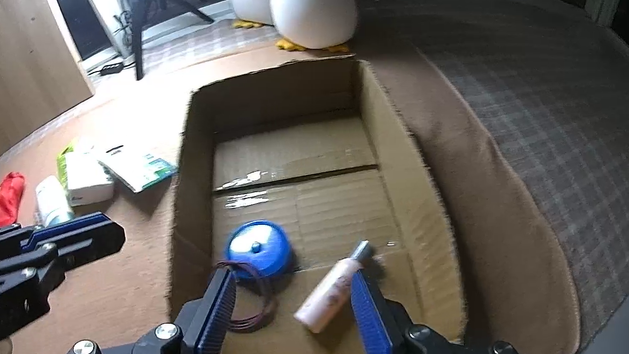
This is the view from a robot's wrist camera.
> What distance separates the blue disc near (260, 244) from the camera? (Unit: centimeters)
21.5 cm.
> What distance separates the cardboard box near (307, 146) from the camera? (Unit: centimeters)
27.5 cm.
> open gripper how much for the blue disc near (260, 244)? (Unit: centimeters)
5.0 cm.
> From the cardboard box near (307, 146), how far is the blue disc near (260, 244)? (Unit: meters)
0.110 m.
